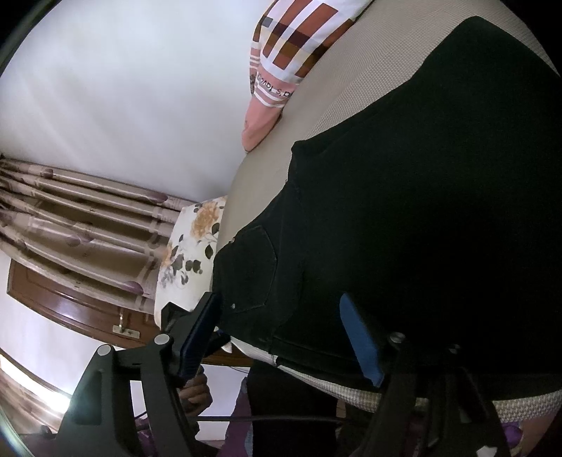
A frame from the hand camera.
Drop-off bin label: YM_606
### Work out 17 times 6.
102

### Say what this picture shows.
A wide-angle view from a gripper shows a large black garment or cloth spread over a beige, sofa-like surface, with patterned cushions behind it.

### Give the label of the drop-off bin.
YM_606

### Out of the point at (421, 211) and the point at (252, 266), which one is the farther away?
The point at (252, 266).

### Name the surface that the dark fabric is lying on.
A beige upholstered surface, likely a sofa

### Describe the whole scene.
A large piece of black fabric is spread across a beige upholstered surface, with black gripper parts at the bottom of the view. A striped cushion and a floral one rest beyond the fabric. On the left are gathered curtains, a pale wall and brown wood with a metal handle.

